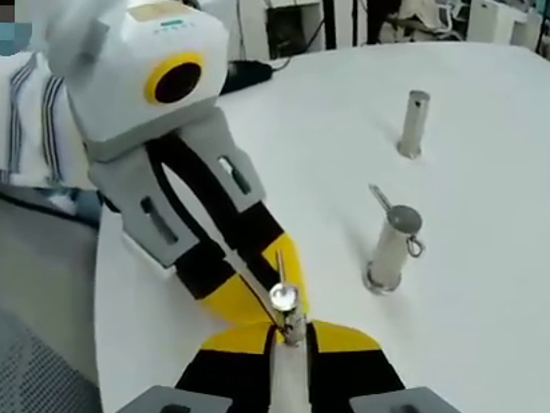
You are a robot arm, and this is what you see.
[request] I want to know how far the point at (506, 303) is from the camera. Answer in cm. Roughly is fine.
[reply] Estimated at 14 centimetres.
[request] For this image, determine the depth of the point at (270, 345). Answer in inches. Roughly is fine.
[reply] That's 4 inches.
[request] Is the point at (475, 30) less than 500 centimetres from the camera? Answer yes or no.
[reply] Yes
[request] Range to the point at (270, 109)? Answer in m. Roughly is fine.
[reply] 0.34 metres or so.
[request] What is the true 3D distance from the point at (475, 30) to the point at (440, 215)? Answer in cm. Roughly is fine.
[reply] ~349 centimetres
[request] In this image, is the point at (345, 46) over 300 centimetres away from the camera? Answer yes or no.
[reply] No
